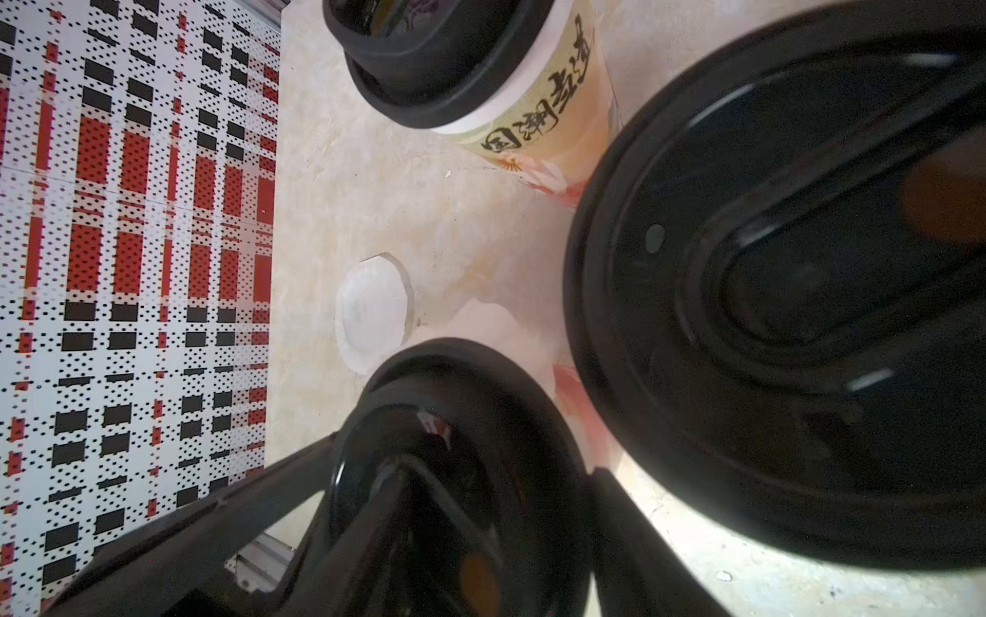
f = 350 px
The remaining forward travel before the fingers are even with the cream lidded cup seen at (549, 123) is 9.5cm.
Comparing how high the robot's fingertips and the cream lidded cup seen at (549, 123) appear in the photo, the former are lower.
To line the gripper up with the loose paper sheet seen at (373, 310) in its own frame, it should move 13.3cm left and 8.1cm down.
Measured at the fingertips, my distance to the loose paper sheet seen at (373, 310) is 30.2cm.
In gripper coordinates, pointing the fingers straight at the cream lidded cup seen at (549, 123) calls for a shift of 2.0cm right and 8.6cm up.
